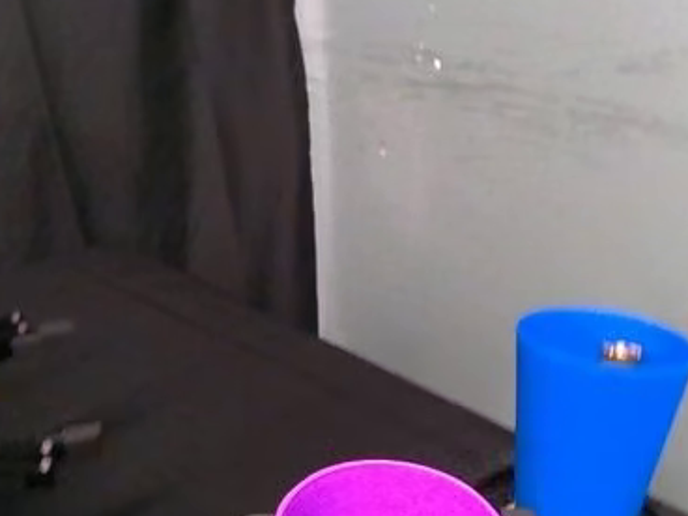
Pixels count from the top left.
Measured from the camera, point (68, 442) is 14.3 inches away.
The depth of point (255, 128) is 36.8 inches.
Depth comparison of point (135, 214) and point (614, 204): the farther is point (135, 214).
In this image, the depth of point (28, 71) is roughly 30.6 inches.
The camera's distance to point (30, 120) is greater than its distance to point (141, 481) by 12.5 inches.
